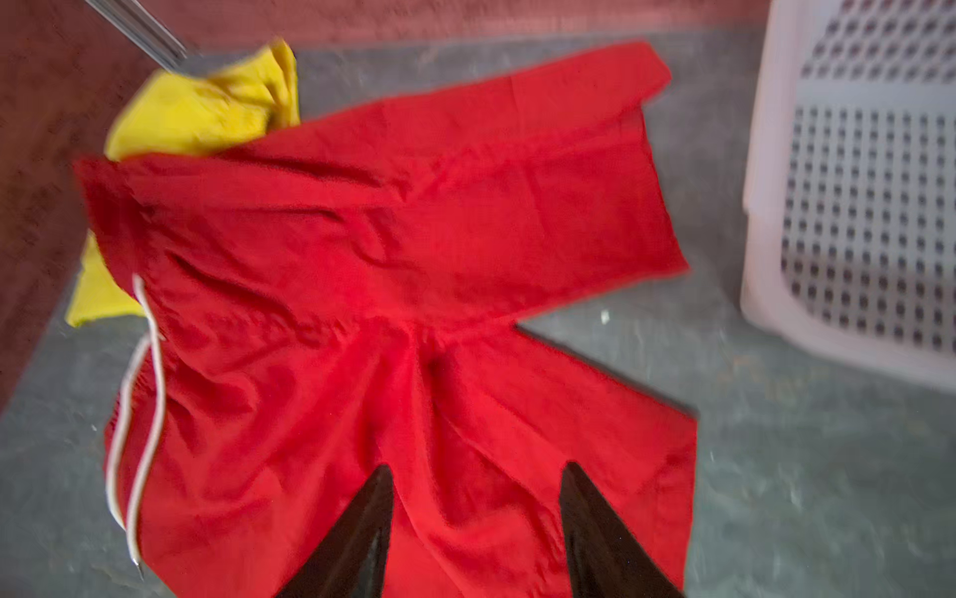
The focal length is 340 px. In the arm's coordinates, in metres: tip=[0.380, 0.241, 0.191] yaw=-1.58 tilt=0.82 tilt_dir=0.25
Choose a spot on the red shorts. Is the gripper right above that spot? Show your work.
Red shorts: at (414, 233)
Going straight down, the gripper lands at: (529, 435)
Error right in the image: about -0.103 m
Error up in the image: about 0.173 m
Image right, in the arm's axes = (cos(yaw), sin(yaw)) = (cos(-1.58), sin(-1.58)) = (-0.009, -1.000)
Image up, in the arm's axes = (-sin(yaw), cos(yaw)) = (1.000, -0.009)
Move = error right * image right + error up * image up = -0.103 * (-0.009, -1.000) + 0.173 * (1.000, -0.009) = (0.174, 0.101) m
New position = tip + move = (0.380, 0.241) + (0.174, 0.101) = (0.554, 0.342) m
Distance to move = sqrt(0.174^2 + 0.101^2) = 0.201 m
Lined up (within 0.02 m)? 0.201 >= 0.02, so no
